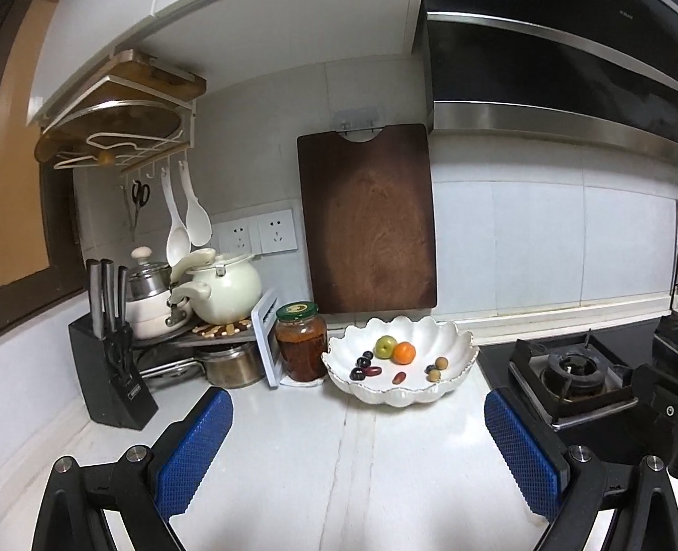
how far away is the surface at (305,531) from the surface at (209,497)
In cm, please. Approx. 14.7 cm.
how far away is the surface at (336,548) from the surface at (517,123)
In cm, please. Approx. 71.3 cm.
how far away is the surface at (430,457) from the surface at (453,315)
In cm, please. Approx. 38.4 cm.
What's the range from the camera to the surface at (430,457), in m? Approx. 0.347 m.
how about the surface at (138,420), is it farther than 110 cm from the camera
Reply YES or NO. NO.
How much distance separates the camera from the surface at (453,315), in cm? Approx. 66.9 cm.
